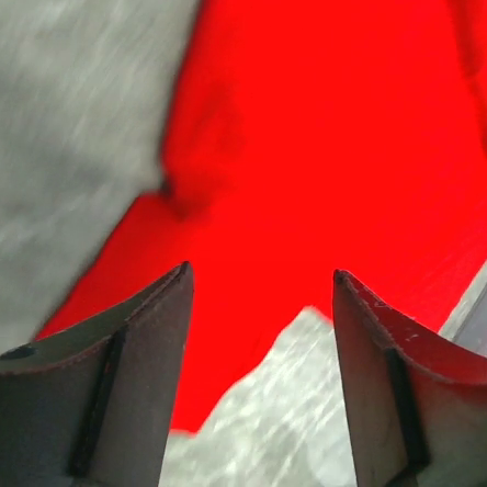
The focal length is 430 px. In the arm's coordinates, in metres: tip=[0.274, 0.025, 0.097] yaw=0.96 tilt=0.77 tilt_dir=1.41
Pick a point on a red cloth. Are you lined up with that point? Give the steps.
Red cloth: at (354, 129)
Where the gripper would land if lowered straight down: (142, 181)
Gap right in the picture: about 0.147 m
Gap up in the picture: about -0.007 m, after correcting for the viewing angle (in raw pixels, the point is above the landing spot)
Picture right, in the arm's axes = (cos(yaw), sin(yaw)) = (cos(0.96), sin(0.96)) = (0.574, 0.819)
Picture up, in the arm's axes = (-sin(yaw), cos(yaw)) = (-0.819, 0.574)
Move = gap right * picture right + gap up * picture up = 0.147 * (0.574, 0.819) + (-0.007) * (-0.819, 0.574) = (0.090, 0.116) m
Goal = tip + move = (0.274, 0.025) + (0.090, 0.116) = (0.364, 0.141) m
Length of the move = sqrt(0.090^2 + 0.116^2) = 0.147 m
Lined up (within 0.02 m)? 0.147 >= 0.02, so no
